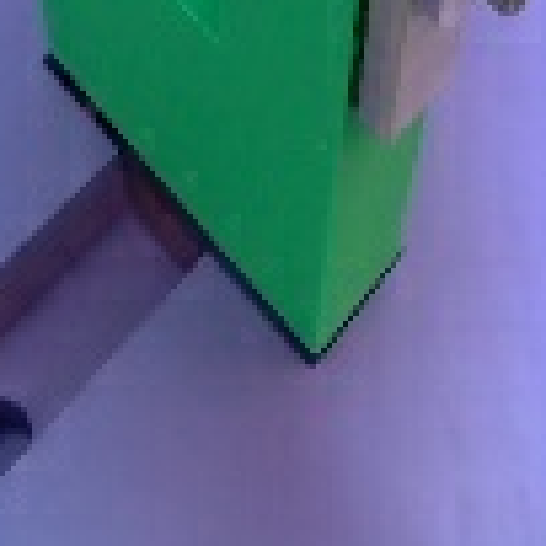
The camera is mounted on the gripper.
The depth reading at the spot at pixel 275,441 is 18.8cm.
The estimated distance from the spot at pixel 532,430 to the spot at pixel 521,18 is 9.7cm.
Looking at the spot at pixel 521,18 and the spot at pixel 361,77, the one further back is the spot at pixel 521,18.
